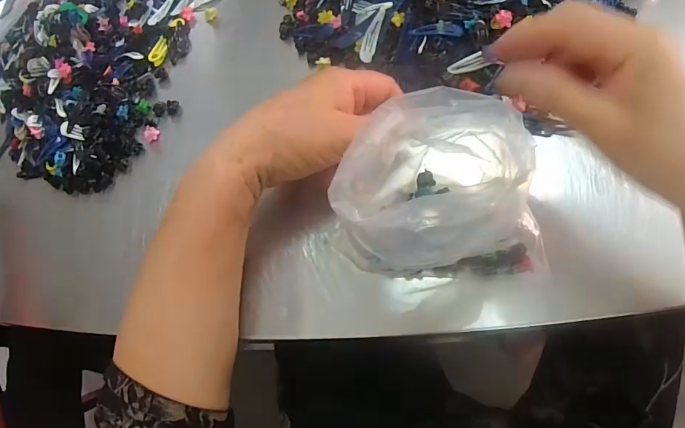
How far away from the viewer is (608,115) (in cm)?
16.5

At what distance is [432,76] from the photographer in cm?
33.7

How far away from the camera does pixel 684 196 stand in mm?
168

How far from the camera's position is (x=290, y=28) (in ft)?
1.308

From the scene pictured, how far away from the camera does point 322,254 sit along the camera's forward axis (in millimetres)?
325

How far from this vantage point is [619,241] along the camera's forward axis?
33.1 centimetres

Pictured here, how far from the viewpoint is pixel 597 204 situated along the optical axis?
0.339 metres

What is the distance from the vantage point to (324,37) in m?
0.377
